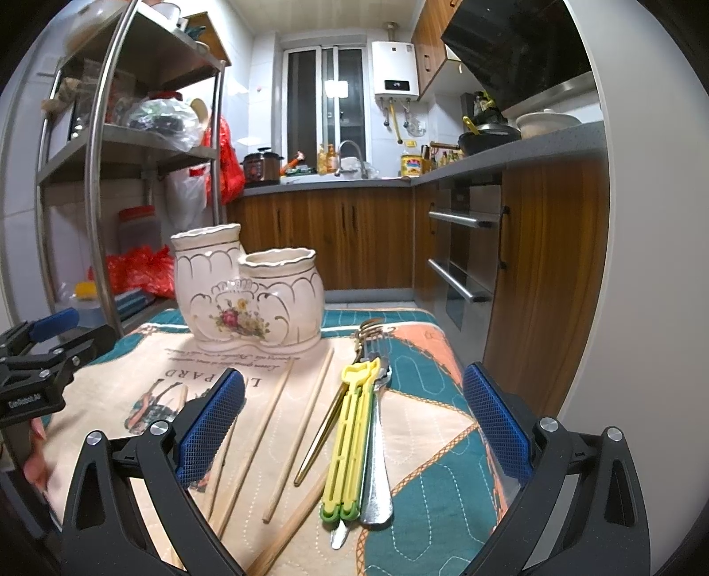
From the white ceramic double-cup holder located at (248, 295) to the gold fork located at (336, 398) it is 13 cm.
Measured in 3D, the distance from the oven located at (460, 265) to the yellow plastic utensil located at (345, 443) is 86 cm.
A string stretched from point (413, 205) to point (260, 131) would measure 136 cm.
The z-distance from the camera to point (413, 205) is 160 cm.
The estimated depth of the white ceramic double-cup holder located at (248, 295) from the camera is 25 cm.
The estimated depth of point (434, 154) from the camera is 179 cm.
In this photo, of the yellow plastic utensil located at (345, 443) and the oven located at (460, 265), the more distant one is the oven.
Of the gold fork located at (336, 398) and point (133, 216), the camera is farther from point (133, 216).
